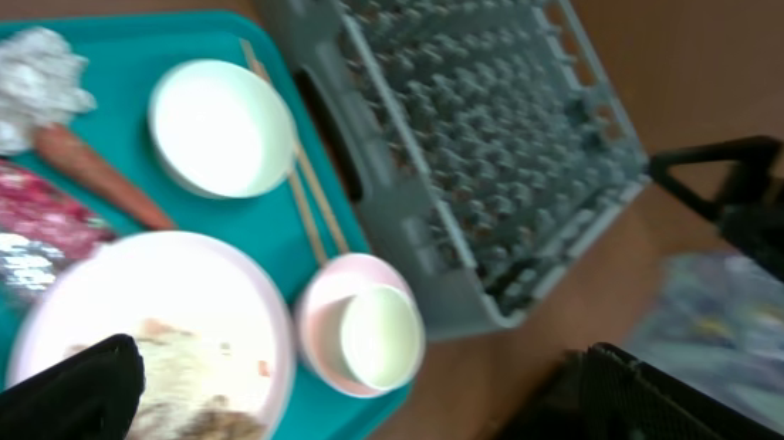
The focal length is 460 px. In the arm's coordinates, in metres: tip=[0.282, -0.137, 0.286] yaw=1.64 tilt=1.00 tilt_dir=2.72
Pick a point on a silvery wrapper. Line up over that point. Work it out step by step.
Silvery wrapper: pixel (24, 229)
Spot straight below the gripper: (105, 371)
Offset right in the picture ≈ -0.066 m
Offset up in the picture ≈ 0.083 m
Picture right, in the arm's axes = (cos(yaw), sin(yaw)) = (cos(1.64), sin(1.64)) = (-0.069, 0.998)
Picture up, in the arm's axes = (-sin(yaw), cos(yaw)) = (-0.998, -0.069)
Move = offset right * picture right + offset up * picture up = -0.066 * (-0.069, 0.998) + 0.083 * (-0.998, -0.069) = (-0.078, -0.072) m
Target = tip + move = (0.282, -0.137) + (-0.078, -0.072) = (0.204, -0.209) m
Length of the move = sqrt((-0.078)^2 + (-0.072)^2) = 0.106 m
Lined up to begin with (within 0.02 m)? 0.106 >= 0.02, so no
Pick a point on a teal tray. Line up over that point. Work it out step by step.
Teal tray: pixel (131, 46)
Spot straight below the gripper: (105, 371)
Offset right in the picture ≈ -0.031 m (measured parallel to the ground, though from here the point appears right of the landing spot)
Offset up in the picture ≈ 0.262 m
Picture right, in the arm's axes = (cos(yaw), sin(yaw)) = (cos(1.64), sin(1.64)) = (-0.069, 0.998)
Picture up, in the arm's axes = (-sin(yaw), cos(yaw)) = (-0.998, -0.069)
Move = offset right * picture right + offset up * picture up = -0.031 * (-0.069, 0.998) + 0.262 * (-0.998, -0.069) = (-0.259, -0.049) m
Target = tip + move = (0.282, -0.137) + (-0.259, -0.049) = (0.023, -0.186) m
Length of the move = sqrt((-0.259)^2 + (-0.049)^2) = 0.264 m
Lined up to begin with (within 0.02 m)? 0.264 >= 0.02, so no
